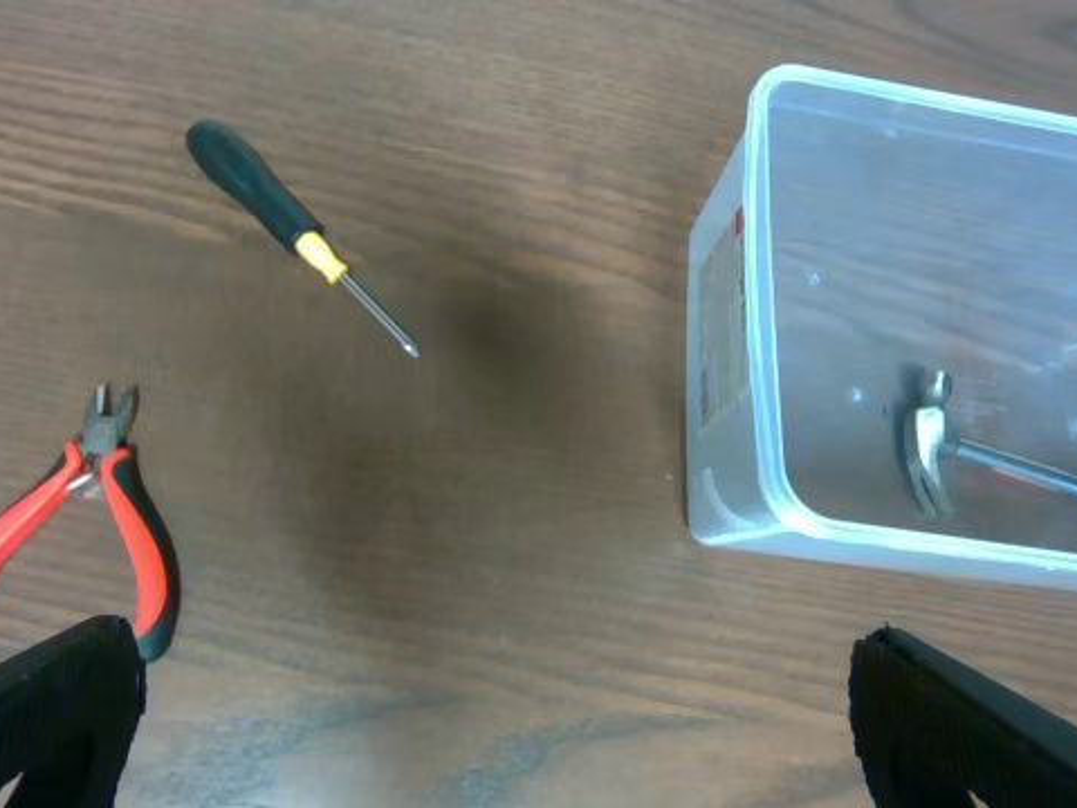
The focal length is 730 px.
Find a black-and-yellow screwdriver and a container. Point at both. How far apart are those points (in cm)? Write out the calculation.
Black-and-yellow screwdriver: pixel (232, 164), depth: about 33.6 cm
Container: pixel (954, 234), depth: about 36.9 cm
Difference in the image plane: about 35.7 cm
Depth difference = 36.9 - 33.6 = 3.3 cm
Total distance = sqrt(difference in the image plane^2 + depth difference^2) = sqrt(35.7^2 + 3.3^2) = 35.9 cm
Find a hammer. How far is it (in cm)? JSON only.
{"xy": [930, 436], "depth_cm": 34.1}
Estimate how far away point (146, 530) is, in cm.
28.0
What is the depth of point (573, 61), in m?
0.398
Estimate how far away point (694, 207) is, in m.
0.376
